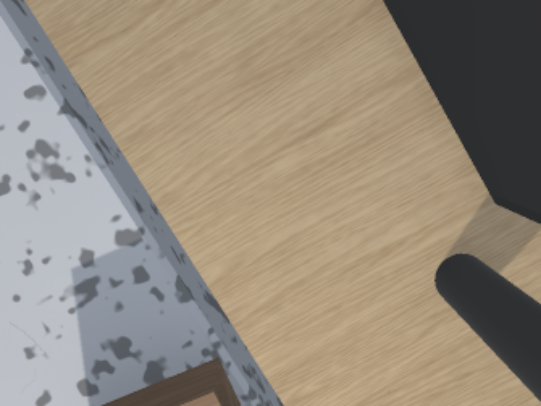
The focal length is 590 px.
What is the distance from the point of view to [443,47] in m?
0.824

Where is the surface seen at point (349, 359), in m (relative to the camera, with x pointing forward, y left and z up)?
(1.067, -0.140, -0.278)

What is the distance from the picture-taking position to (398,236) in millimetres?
1030

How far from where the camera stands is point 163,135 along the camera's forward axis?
0.987 m

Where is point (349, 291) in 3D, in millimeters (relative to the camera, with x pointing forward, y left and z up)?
(1045, -137, -155)

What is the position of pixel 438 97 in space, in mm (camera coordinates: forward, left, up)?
(981, -273, 171)

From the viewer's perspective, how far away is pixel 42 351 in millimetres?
190

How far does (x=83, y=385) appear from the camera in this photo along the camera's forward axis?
192mm

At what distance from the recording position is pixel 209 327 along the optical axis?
191 millimetres

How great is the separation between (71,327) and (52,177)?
49 millimetres

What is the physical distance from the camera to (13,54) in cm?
17.3

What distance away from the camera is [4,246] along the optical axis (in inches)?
7.21

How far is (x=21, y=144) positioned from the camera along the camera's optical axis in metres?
0.178
